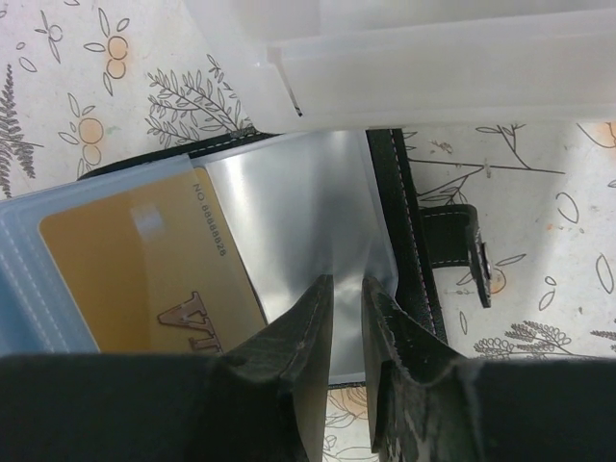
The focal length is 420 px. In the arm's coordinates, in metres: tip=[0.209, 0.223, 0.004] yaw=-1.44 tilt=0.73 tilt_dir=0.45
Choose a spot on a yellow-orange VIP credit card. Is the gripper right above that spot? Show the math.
Yellow-orange VIP credit card: at (141, 247)
Spot straight below the gripper: (346, 286)
Error right in the image ≈ -0.049 m
Error up in the image ≈ 0.021 m
Image right, in the arm's axes = (cos(yaw), sin(yaw)) = (cos(-1.44), sin(-1.44)) = (0.130, -0.991)
Image up, in the arm's axes = (-sin(yaw), cos(yaw)) = (0.991, 0.130)
Move = error right × image right + error up × image up = -0.049 × (0.130, -0.991) + 0.021 × (0.991, 0.130) = (0.014, 0.051) m
New position = tip + move = (0.209, 0.223) + (0.014, 0.051) = (0.223, 0.274) m
Length of the move = √(0.014² + 0.051²) = 0.053 m
Lined up (within 0.02 m)? 0.053 ≥ 0.02, so no
